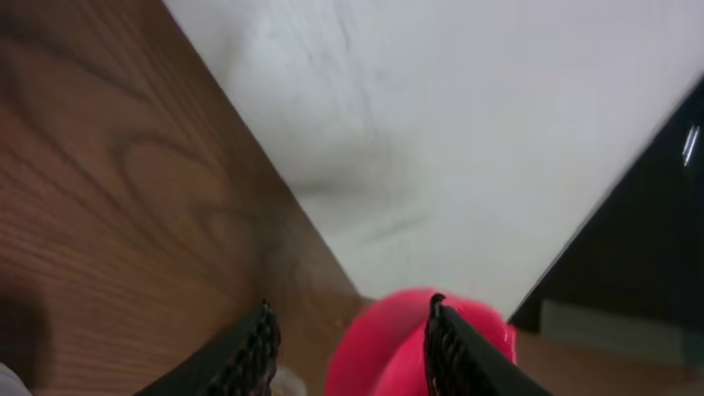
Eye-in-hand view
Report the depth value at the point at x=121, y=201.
258 mm
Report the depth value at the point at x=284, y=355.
565 mm
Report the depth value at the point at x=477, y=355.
67 mm
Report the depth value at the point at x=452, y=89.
265 mm
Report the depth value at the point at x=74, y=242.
230 mm
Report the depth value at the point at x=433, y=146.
329 mm
